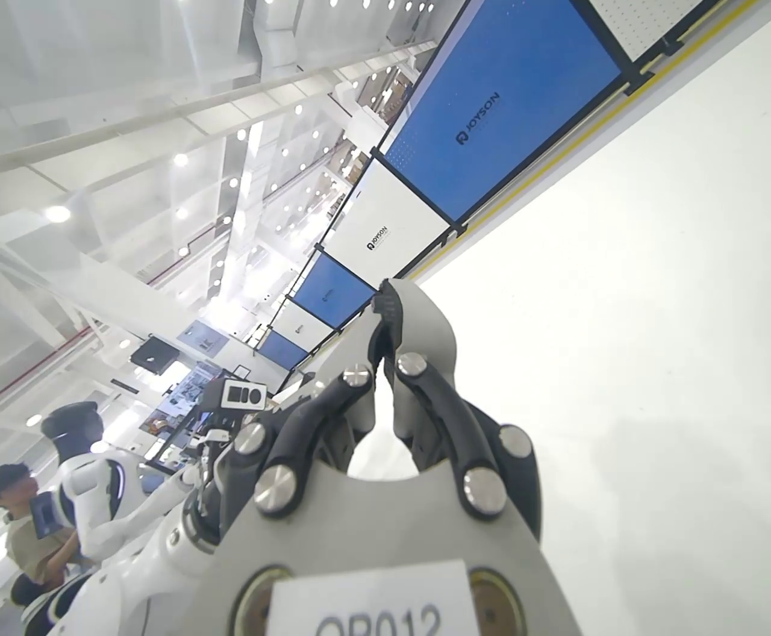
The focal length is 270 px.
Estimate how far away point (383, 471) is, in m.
0.341
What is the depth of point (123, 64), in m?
3.476
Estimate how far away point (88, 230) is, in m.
3.975
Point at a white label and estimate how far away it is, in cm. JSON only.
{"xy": [413, 599], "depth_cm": 4.4}
